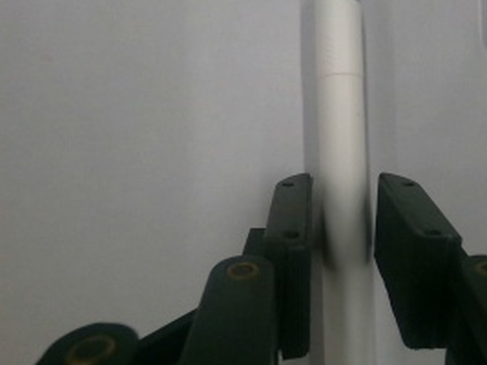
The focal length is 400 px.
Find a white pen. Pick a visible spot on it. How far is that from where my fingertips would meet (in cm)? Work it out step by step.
Where the fingertips would meet: pixel (333, 203), depth ~ 11.2 cm
White pen: pixel (347, 274), depth ~ 10.5 cm
Forward = object depth - fingertip depth = 10.5 - 11.2 = -0.7 cm
Right of the fingertips ~ 0.3 cm
Down from the fingertips ~ 1.8 cm
Total distance = sqrt(forward**2 + right**2 + down**2) = sqrt((-0.7)**2 + 0.3**2 + 1.8**2) = 2.0 cm
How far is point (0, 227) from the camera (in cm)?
10.9
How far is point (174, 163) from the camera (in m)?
0.113
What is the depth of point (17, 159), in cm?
11.0
